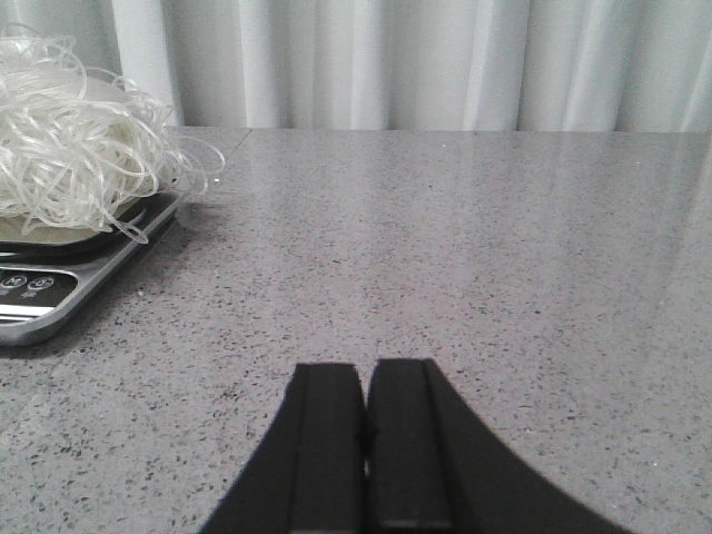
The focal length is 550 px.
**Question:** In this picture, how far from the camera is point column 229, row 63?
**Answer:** Around 673 millimeters

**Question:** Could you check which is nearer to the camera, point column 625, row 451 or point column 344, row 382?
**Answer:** Point column 344, row 382

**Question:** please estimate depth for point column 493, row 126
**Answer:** Around 682 millimeters

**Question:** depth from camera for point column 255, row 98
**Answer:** Around 669 millimeters

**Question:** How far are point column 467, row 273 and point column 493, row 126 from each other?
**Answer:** Around 393 millimeters

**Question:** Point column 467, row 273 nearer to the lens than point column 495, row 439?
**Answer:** No

